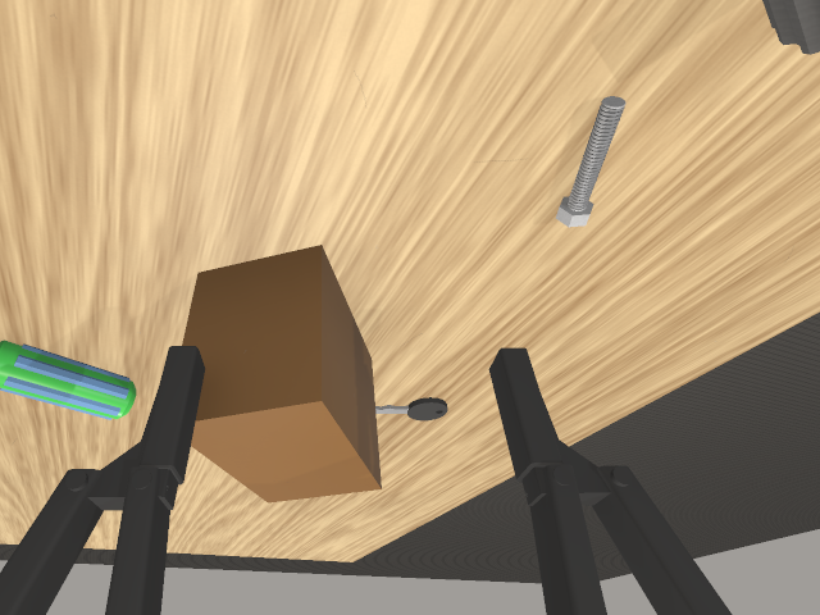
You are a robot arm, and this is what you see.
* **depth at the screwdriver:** 19.7 cm
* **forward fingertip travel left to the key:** 4.3 cm
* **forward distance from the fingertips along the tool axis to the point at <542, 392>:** 4.6 cm
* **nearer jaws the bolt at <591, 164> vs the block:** The block
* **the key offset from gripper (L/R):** 4.0 cm to the right
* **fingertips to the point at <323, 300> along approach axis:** 2.0 cm
